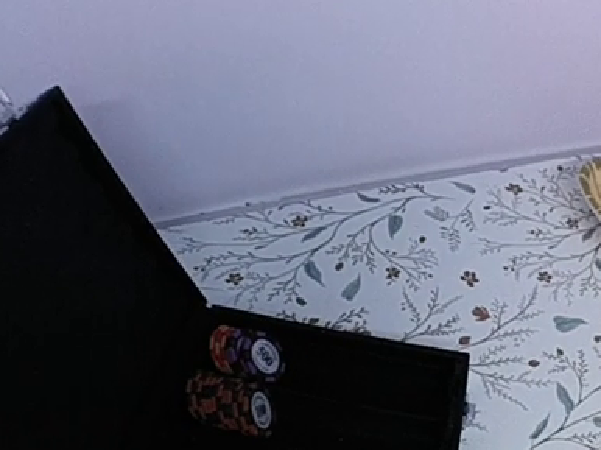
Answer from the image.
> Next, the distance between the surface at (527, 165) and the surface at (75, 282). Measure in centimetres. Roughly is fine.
50 cm
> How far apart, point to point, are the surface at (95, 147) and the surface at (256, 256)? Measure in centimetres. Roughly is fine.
21 cm
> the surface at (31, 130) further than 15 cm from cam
yes
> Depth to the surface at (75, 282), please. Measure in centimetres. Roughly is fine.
31 cm
